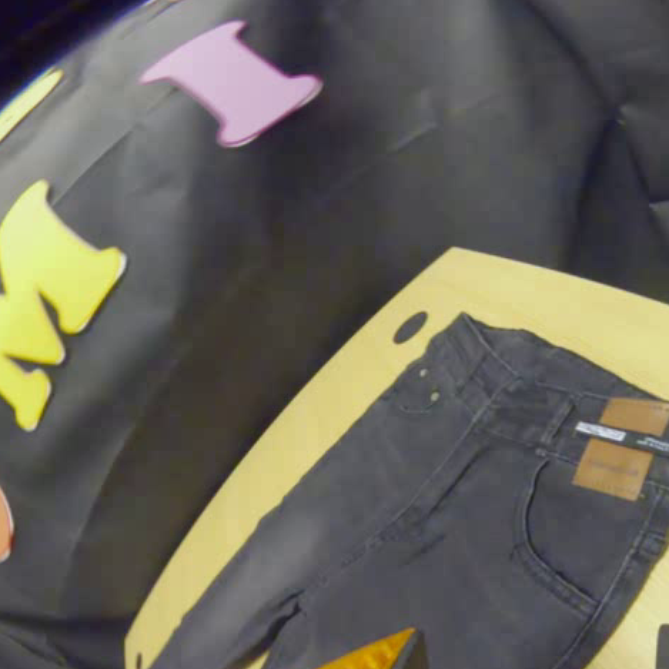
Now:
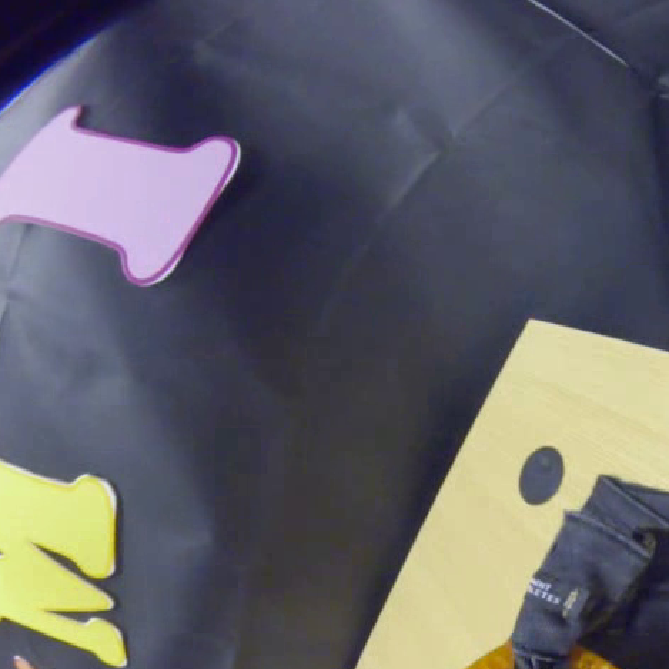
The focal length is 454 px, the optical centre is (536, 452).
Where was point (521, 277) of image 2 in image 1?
[455, 223]
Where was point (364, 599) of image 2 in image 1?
[243, 430]
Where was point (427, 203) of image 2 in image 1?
[417, 152]
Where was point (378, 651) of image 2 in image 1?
[235, 479]
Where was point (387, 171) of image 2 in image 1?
[402, 124]
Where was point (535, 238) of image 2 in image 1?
[481, 197]
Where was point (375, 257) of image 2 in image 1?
[368, 175]
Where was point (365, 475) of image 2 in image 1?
[290, 322]
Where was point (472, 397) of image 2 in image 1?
[389, 292]
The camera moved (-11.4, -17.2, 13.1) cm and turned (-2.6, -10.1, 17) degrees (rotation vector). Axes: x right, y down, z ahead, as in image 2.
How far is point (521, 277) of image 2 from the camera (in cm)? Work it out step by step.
In image 1: (455, 223)
Lens distortion: too large to triangulate
Estimated depth ~ 48.6 cm
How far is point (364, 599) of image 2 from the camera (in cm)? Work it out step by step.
In image 1: (243, 430)
Lens distortion: too large to triangulate
Estimated depth ~ 54.7 cm
